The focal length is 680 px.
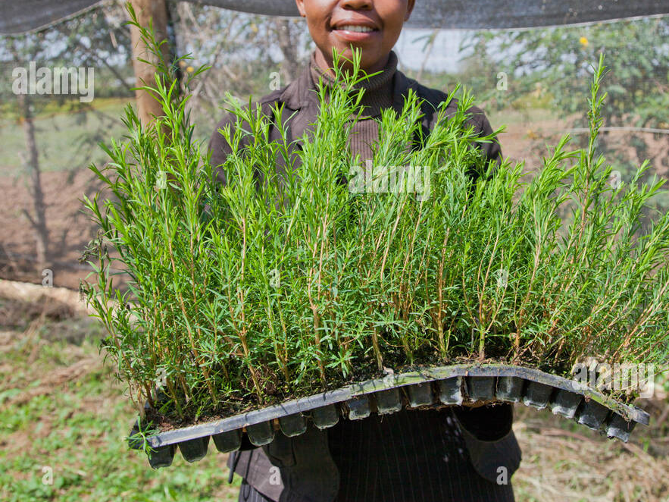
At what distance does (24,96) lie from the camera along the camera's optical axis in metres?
5.40

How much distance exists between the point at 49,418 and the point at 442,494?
135 inches

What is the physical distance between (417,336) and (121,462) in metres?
3.19

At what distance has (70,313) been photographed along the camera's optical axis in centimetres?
557

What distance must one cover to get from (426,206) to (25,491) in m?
3.27

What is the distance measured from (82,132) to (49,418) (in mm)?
2089

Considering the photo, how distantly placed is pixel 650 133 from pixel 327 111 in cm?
300

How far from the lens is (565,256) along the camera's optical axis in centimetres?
129

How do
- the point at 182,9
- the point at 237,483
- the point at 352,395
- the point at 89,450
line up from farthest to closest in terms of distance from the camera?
the point at 182,9, the point at 89,450, the point at 237,483, the point at 352,395

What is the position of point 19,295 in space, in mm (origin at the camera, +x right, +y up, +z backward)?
(-2507, -347, -5727)

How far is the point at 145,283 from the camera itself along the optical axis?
1236 millimetres

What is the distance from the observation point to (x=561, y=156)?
4.16ft

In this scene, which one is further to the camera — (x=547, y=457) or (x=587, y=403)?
(x=547, y=457)

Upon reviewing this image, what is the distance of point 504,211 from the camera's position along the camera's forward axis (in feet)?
4.28

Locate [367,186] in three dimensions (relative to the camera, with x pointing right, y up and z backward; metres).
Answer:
(0.06, 0.12, -1.23)

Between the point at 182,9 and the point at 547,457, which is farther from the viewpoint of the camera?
the point at 182,9

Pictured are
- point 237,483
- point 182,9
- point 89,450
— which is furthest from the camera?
point 182,9

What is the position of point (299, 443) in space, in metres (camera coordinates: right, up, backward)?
(-0.07, -0.42, -1.53)

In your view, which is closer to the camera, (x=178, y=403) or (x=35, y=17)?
(x=178, y=403)

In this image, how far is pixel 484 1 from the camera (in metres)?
3.41

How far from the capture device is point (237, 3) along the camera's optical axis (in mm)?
3799

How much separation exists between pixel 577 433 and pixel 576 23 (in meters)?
2.44

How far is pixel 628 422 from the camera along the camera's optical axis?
1239 mm
